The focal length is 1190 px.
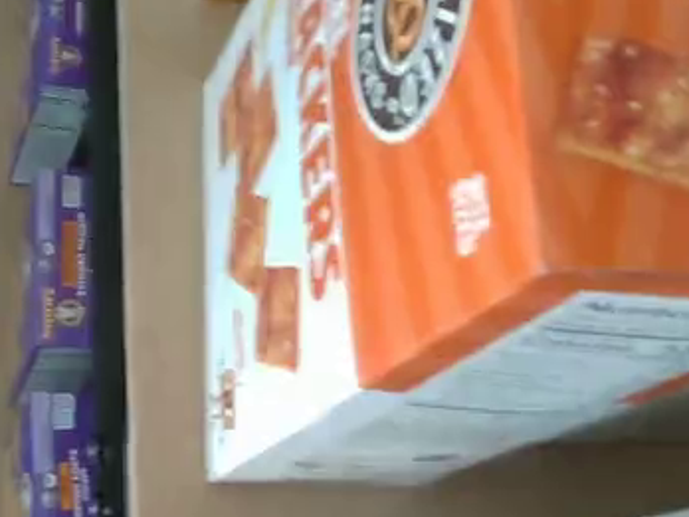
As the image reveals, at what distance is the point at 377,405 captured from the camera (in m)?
0.269

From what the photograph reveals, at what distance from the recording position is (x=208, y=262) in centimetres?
38.6

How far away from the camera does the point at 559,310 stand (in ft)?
0.673

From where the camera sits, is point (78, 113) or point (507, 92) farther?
point (78, 113)

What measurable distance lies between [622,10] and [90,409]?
662mm

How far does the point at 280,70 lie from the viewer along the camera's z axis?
0.319m

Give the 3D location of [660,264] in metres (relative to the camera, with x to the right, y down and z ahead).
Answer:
(0.050, 0.001, 0.191)

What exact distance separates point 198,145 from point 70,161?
0.649m

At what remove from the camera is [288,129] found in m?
0.309

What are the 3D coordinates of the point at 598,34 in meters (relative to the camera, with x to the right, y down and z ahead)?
(0.043, -0.037, 0.204)

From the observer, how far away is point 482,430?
29.8cm

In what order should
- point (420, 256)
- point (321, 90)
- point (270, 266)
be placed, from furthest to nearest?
point (270, 266)
point (321, 90)
point (420, 256)

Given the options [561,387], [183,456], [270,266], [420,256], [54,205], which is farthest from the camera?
[54,205]

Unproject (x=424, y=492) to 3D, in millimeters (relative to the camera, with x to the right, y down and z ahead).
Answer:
(26, 76, 392)

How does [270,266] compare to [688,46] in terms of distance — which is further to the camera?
[270,266]

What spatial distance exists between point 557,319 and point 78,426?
25.35 inches

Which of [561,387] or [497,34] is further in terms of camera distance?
[561,387]

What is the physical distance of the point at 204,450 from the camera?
373mm

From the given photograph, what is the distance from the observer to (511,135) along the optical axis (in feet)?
0.650

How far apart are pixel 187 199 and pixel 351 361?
15.7cm

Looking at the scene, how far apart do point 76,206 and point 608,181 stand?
0.710m

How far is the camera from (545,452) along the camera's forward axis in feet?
1.353

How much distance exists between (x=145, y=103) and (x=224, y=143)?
0.050 m
